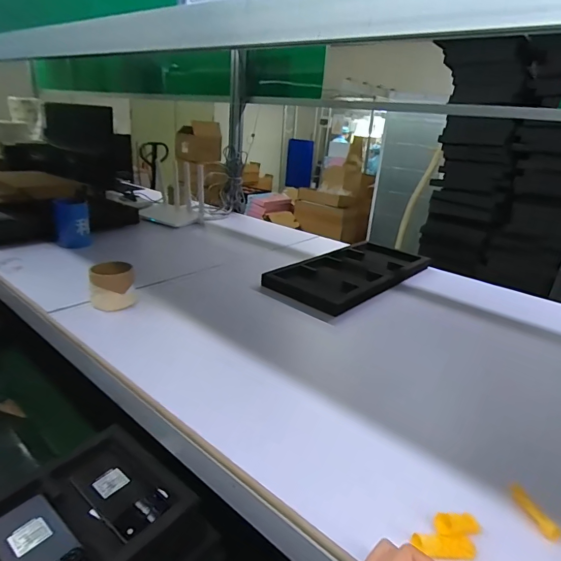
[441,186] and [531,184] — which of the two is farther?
[441,186]

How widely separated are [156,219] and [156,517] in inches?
42.88

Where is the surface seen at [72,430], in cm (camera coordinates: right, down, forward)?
(-58.6, 42.2, 113.2)

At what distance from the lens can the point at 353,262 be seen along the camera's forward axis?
42.76 inches

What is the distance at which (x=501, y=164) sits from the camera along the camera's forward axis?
1859mm

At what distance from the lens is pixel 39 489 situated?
1.861 ft

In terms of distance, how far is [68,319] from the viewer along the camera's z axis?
2.397 feet

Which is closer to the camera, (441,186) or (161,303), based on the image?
(161,303)

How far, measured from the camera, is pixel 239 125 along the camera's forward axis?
1.685 meters

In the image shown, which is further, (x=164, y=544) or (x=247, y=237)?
(x=247, y=237)

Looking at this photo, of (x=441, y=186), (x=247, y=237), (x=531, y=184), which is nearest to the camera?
(x=247, y=237)

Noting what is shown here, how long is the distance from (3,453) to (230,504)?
2.093ft

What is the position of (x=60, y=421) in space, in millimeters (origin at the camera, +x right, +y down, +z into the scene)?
(-604, 387, 1103)

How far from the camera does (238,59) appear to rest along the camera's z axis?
155.2cm

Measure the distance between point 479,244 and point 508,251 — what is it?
0.132m

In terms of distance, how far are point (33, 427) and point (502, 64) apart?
2275 millimetres

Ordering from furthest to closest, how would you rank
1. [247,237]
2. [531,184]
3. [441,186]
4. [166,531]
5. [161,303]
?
[441,186] > [531,184] > [247,237] > [161,303] > [166,531]

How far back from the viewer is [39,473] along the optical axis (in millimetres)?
571

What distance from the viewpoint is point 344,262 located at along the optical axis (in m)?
1.088

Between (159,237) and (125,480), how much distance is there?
33.63 inches

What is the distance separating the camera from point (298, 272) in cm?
101.2

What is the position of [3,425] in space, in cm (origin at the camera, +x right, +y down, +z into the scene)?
(-72.8, 38.1, 105.7)

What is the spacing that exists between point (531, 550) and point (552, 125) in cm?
185.9
